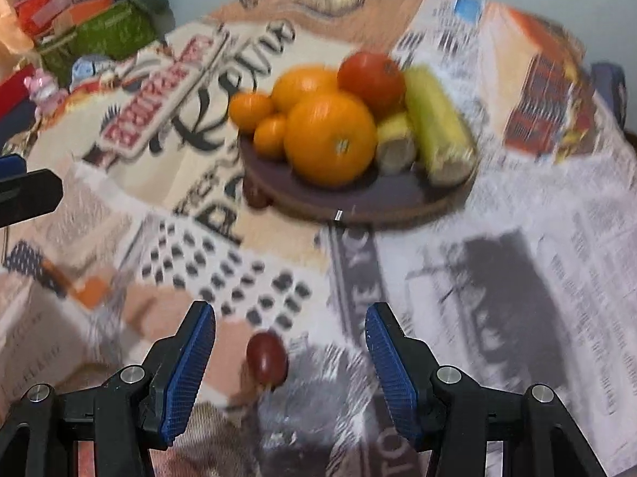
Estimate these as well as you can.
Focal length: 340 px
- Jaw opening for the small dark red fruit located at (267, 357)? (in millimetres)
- 20 millimetres
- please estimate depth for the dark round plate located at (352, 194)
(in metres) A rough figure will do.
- 0.23 metres
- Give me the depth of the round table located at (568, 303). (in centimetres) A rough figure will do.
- 15 centimetres
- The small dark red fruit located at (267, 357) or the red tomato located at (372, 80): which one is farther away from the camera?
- the red tomato
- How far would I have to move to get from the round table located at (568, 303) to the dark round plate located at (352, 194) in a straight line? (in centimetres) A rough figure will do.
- 17 centimetres
